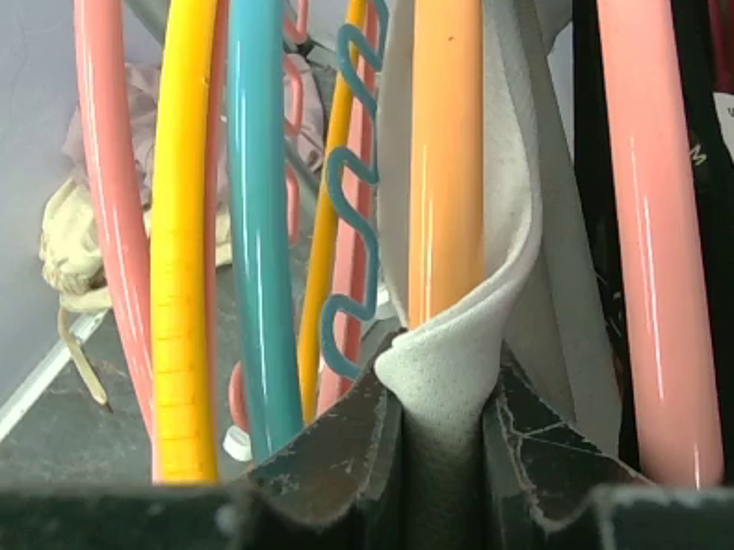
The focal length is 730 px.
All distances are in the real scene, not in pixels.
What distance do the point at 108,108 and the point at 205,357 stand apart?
0.270 feet

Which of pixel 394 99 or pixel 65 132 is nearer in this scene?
pixel 394 99

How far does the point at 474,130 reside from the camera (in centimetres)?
11.3

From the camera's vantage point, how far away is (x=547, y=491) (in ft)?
0.235

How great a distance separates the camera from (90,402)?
0.713 metres

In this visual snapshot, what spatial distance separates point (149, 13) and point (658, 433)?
0.352 metres

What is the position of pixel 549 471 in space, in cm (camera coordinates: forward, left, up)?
(7.8, -2.0, -2.2)

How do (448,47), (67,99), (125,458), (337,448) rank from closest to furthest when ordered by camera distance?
(337,448)
(448,47)
(125,458)
(67,99)

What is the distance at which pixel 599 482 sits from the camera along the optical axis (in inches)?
2.95

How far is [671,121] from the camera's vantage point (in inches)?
4.02

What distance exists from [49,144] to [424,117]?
693 millimetres

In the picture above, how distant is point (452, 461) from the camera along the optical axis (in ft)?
0.331

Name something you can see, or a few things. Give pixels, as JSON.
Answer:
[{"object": "orange hanger", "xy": [446, 65]}]

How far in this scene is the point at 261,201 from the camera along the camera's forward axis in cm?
14.1

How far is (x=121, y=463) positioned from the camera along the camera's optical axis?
0.669 meters

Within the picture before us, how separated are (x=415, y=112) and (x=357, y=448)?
0.181 feet

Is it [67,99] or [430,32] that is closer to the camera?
[430,32]

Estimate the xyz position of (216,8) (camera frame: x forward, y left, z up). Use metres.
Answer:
(0.158, 0.031, 0.056)
